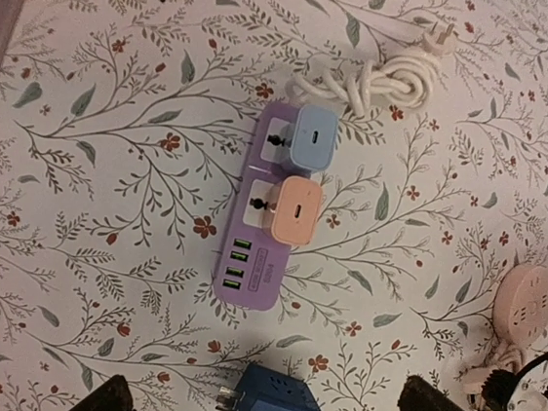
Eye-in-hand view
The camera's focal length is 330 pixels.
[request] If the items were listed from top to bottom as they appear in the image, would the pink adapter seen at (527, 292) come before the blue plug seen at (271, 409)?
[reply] yes
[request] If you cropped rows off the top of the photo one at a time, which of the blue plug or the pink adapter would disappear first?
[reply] the pink adapter
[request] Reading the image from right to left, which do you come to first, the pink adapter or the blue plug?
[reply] the pink adapter
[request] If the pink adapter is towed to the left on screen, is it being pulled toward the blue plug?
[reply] yes
